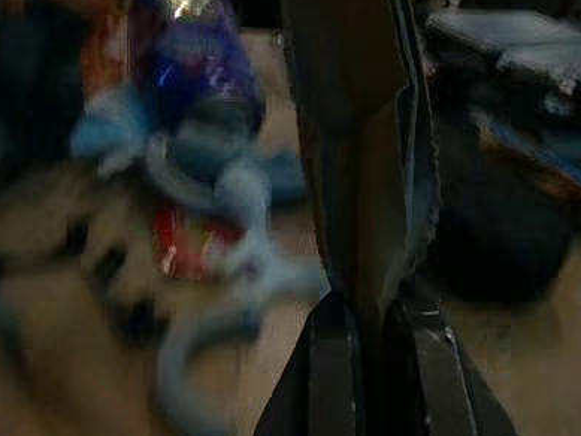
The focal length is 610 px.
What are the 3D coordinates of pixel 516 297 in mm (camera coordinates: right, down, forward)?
(103, 36, 274)

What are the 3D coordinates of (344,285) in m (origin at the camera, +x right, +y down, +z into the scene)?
(0.009, 0.011, 0.100)

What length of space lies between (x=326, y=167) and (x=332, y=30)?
2.4 cm

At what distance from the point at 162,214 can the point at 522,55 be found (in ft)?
1.187

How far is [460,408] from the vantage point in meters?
0.072

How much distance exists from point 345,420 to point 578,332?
0.239m

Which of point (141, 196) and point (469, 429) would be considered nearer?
point (469, 429)

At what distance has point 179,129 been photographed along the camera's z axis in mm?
311

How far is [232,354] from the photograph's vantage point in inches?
9.28

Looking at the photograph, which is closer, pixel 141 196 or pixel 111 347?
pixel 111 347

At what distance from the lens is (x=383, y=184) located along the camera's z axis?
96 millimetres

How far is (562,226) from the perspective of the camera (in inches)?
11.51

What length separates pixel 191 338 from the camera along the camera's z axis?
0.236 metres

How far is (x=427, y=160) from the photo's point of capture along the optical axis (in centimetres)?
9.6

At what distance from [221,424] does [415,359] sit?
0.145 meters

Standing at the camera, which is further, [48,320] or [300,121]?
[48,320]

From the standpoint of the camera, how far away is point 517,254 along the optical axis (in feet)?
0.871
